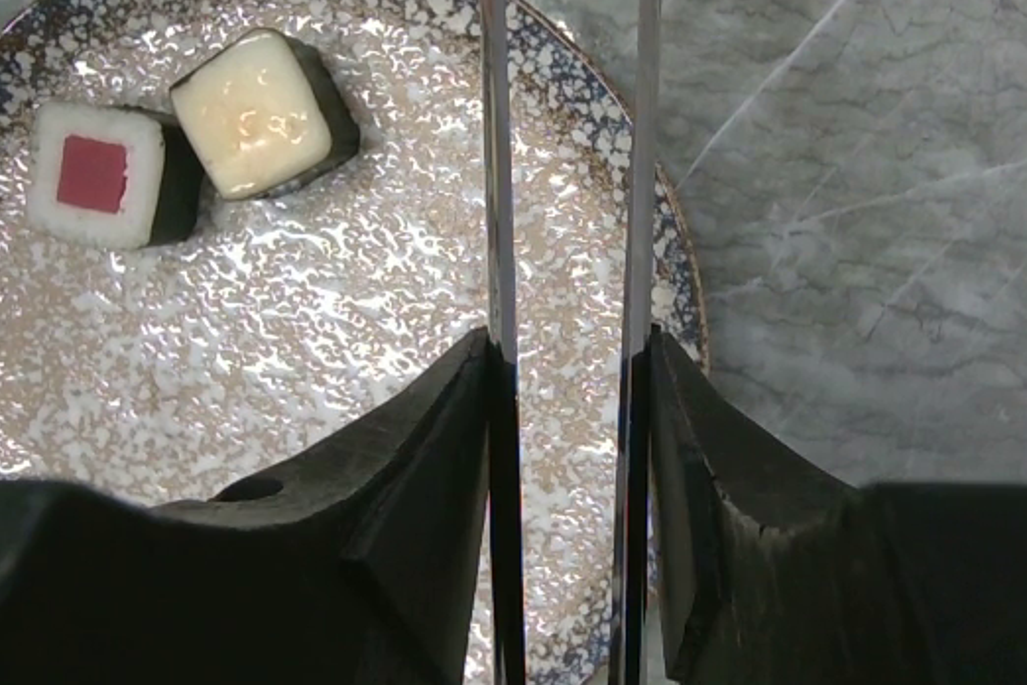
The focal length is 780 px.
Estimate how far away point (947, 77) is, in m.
0.234
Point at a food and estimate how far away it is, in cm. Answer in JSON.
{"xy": [264, 119], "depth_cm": 22.3}
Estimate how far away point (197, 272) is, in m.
0.253
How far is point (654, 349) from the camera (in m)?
0.132
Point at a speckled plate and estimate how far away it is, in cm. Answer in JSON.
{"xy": [152, 374], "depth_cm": 25.8}
